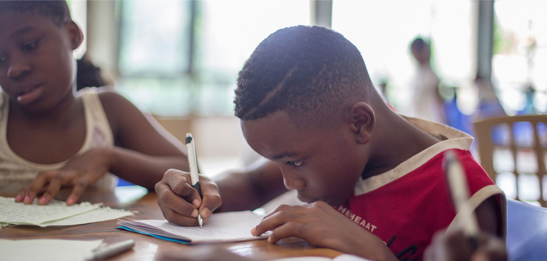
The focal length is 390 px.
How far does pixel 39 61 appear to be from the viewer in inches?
39.0

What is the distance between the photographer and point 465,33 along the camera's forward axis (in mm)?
6145

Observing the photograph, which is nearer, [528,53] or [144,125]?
[144,125]

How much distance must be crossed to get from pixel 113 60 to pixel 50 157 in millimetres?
4458

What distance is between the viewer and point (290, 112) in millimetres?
738

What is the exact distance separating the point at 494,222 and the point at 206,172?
144 inches

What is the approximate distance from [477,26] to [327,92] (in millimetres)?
6405

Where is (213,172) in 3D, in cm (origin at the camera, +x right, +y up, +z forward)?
(-65, -45, 414)

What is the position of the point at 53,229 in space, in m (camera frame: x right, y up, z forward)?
(-0.39, -0.17, 0.68)

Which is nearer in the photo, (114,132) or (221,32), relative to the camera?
(114,132)

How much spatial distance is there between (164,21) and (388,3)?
129 inches

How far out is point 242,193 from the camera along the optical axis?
108cm

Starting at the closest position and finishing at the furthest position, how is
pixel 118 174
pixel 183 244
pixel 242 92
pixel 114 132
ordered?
pixel 183 244 → pixel 242 92 → pixel 118 174 → pixel 114 132

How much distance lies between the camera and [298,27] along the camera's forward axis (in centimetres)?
80

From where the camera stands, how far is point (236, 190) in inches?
42.1

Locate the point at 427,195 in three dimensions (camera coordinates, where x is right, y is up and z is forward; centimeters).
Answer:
(30, -13, 75)

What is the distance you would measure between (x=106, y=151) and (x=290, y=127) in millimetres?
572

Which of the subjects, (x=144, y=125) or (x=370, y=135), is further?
(x=144, y=125)

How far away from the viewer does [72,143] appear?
1.18 metres

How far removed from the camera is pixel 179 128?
5.16 m

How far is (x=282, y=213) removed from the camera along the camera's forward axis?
647 millimetres

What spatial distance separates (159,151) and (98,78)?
0.62m

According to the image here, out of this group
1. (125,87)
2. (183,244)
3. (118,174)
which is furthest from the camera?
(125,87)
